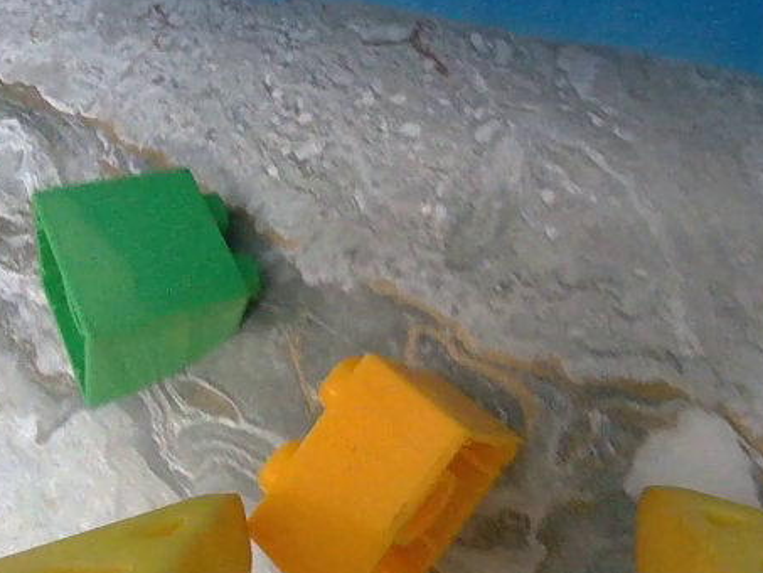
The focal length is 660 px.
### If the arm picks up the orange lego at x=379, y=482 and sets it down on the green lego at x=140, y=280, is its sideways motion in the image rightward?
No.

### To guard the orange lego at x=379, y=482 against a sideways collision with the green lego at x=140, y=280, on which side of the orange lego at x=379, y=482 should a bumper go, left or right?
Left.

